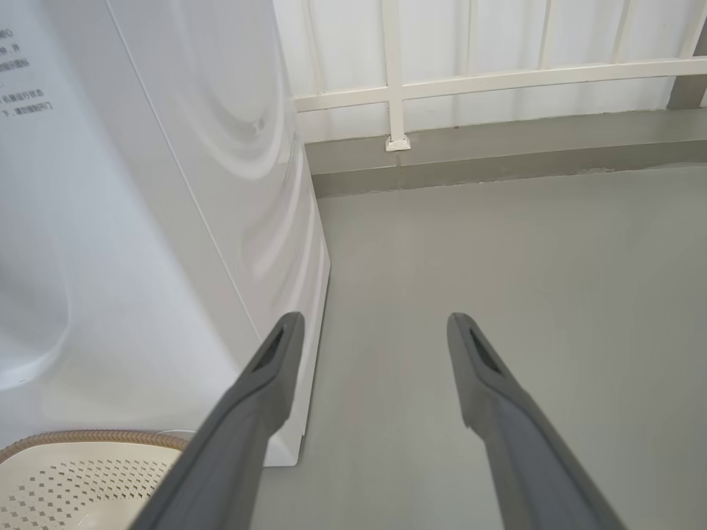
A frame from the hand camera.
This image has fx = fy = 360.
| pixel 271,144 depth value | 17.5 inches |
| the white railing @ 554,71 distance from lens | 35.4 inches |
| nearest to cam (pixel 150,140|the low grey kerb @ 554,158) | Pixel 150,140 |
